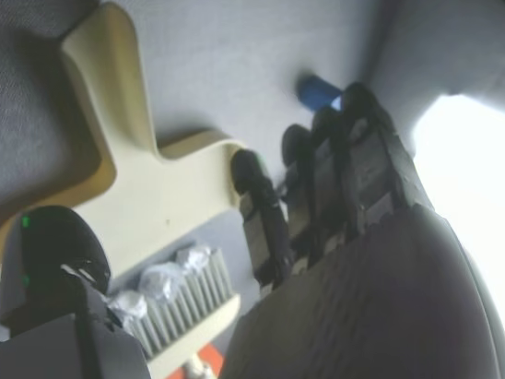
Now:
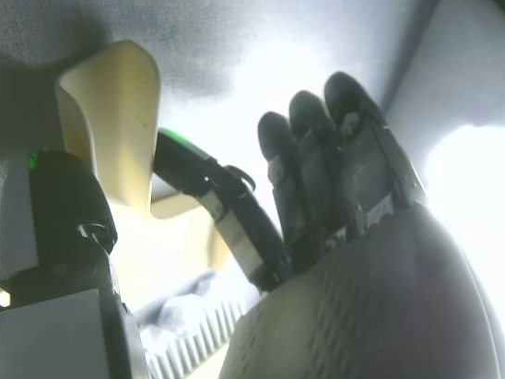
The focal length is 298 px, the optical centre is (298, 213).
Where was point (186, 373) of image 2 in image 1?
[172, 339]
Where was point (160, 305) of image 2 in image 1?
[140, 272]
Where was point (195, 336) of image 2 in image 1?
[177, 301]
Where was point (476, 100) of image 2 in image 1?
[453, 67]
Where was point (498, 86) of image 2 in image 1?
[473, 50]
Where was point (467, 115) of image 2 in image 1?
[445, 83]
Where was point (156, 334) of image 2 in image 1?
[135, 299]
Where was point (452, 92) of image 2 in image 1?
[429, 59]
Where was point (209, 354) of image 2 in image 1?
[195, 321]
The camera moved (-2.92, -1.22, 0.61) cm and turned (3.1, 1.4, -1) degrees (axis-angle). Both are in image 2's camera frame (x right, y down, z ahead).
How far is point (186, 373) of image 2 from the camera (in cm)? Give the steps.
Same point in image 1: (172, 339)
Lens distortion: small
With the camera's turn undone = (172, 339) rotated by (-3.1, -1.4, 1) degrees = (158, 358)
Shift in x = 158 − 186 = -28 px
Pixels from centre = 158 − 298 = -140 px
Depth = (focal length × move right − pixels from centre × move ahead) ÷ shift = (298 × (-2.92) − (-140) × 0.61) ÷ (-28) = (-870.16 − (-85.4)) ÷ (-28) = -784.76 ÷ (-28) = 28.0 cm
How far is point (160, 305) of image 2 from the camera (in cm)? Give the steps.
Same point in image 1: (140, 272)
Lens distortion: small
With the camera's turn undone = (140, 272) rotated by (-3.1, -1.4, 1) degrees = (127, 287)
Shift in x = 127 − 160 = -33 px
Pixels from centre = 127 − 298 = -171 px
Depth = (focal length × move right − pixels from centre × move ahead) ÷ shift = (298 × (-2.92) − (-171) × 0.61) ÷ (-33) = (-870.16 − (-104.31)) ÷ (-33) = -765.85 ÷ (-33) = 23.2 cm
